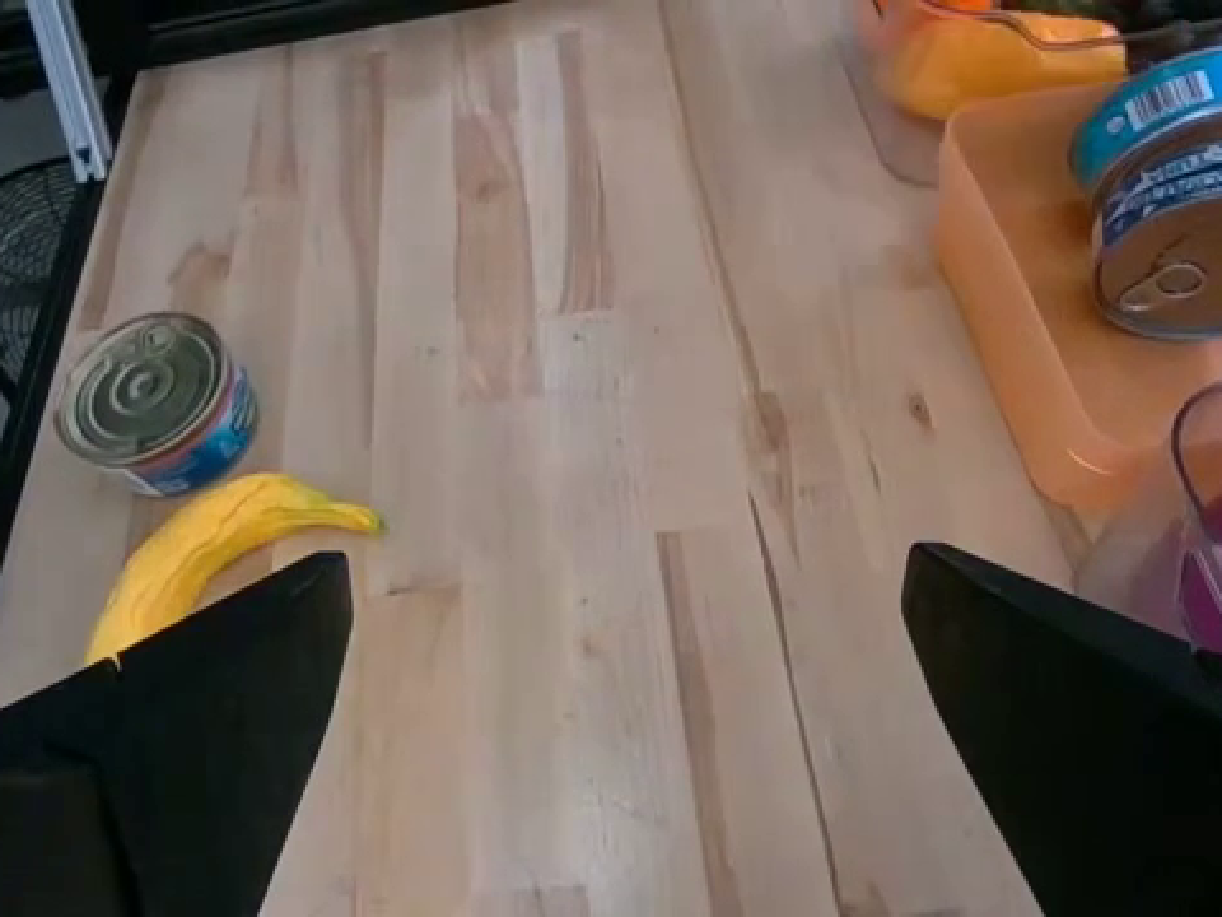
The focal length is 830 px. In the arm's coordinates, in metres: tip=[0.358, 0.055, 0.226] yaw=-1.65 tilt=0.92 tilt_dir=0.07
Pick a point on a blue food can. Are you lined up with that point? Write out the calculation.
Blue food can: pixel (1220, 92)
Where the gripper would land, going straight down: (714, 823)
Gap right in the image ≈ 0.232 m
Gap up in the image ≈ 0.260 m
Image right, in the arm's axes = (cos(yaw), sin(yaw)) = (cos(-1.65), sin(-1.65)) = (-0.079, -0.997)
Image up, in the arm's axes = (-sin(yaw), cos(yaw)) = (0.997, -0.079)
Move = gap right × image right + gap up × image up = 0.232 × (-0.079, -0.997) + 0.260 × (0.997, -0.079) = (0.241, -0.252) m
Goal = tip + move = (0.358, 0.055) + (0.241, -0.252) = (0.599, -0.197) m
Length of the move = √(0.241² + (-0.252)²) = 0.349 m
Lined up (within 0.02 m)? 0.349 ≥ 0.02, so no
